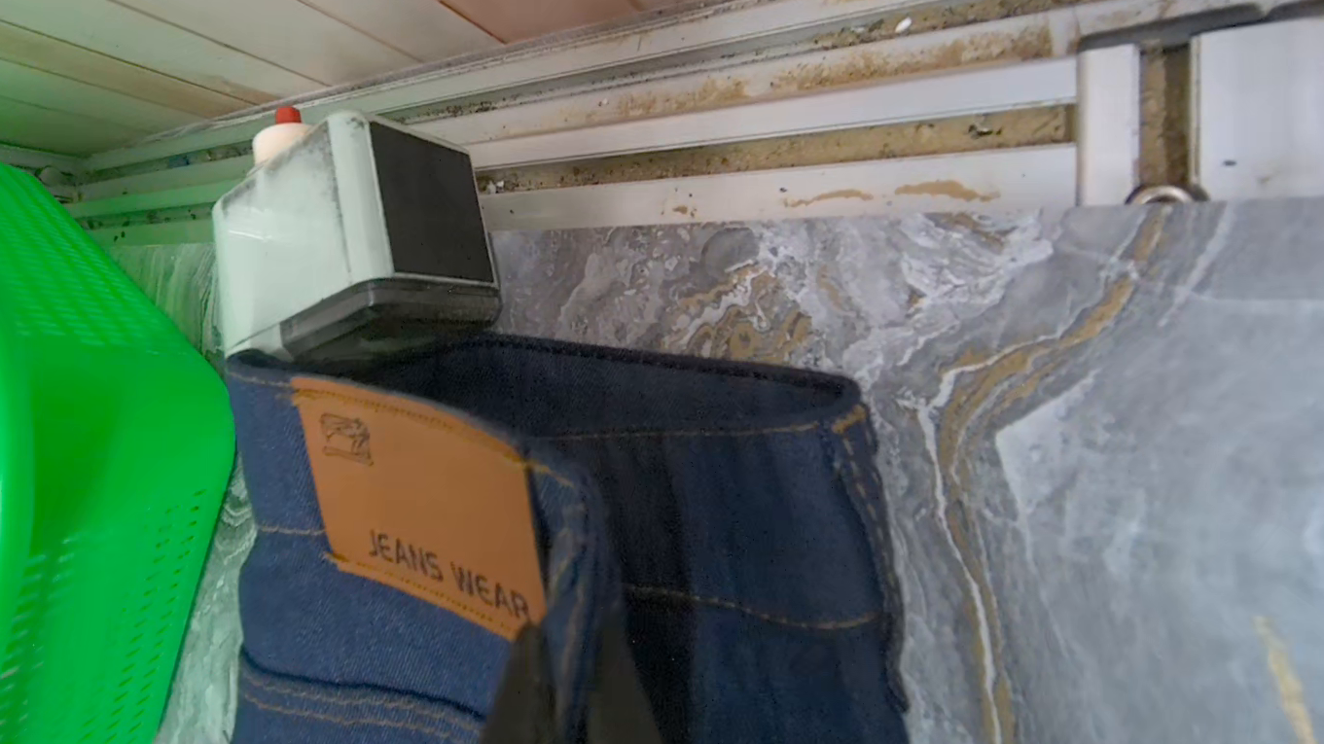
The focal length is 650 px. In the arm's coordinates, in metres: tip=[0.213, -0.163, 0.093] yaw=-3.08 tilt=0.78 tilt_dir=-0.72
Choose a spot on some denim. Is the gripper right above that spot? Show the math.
Denim: pixel (684, 523)
Where the gripper would land: (722, 550)
Gap right in the picture ≈ -0.010 m
Gap up in the picture ≈ 0.004 m
Picture right, in the arm's axes = (cos(yaw), sin(yaw)) = (cos(-3.08), sin(-3.08)) = (-0.998, -0.062)
Picture up, in the arm's axes = (-sin(yaw), cos(yaw)) = (0.062, -0.998)
Move = gap right × picture right + gap up × picture up = -0.010 × (-0.998, -0.062) + 0.004 × (0.062, -0.998) = (0.010, -0.003) m
New position = tip + move = (0.213, -0.163) + (0.010, -0.003) = (0.223, -0.166) m
Length of the move = √(0.010² + (-0.003)²) = 0.010 m
Lined up (within 0.02 m)? 0.010 < 0.02, so yes
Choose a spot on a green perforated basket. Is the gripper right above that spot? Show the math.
Green perforated basket: pixel (3, 454)
Where the gripper would land: (722, 550)
Gap right in the picture ≈ -0.195 m
Gap up in the picture ≈ 0.008 m
Picture right, in the arm's axes = (cos(yaw), sin(yaw)) = (cos(-3.08), sin(-3.08)) = (-0.998, -0.062)
Picture up, in the arm's axes = (-sin(yaw), cos(yaw)) = (0.062, -0.998)
Move = gap right × picture right + gap up × picture up = -0.195 × (-0.998, -0.062) + 0.008 × (0.062, -0.998) = (0.195, 0.004) m
New position = tip + move = (0.213, -0.163) + (0.195, 0.004) = (0.408, -0.159) m
Length of the move = √(0.195² + 0.004²) = 0.195 m
Lined up (within 0.02 m)? 0.195 ≥ 0.02, so no
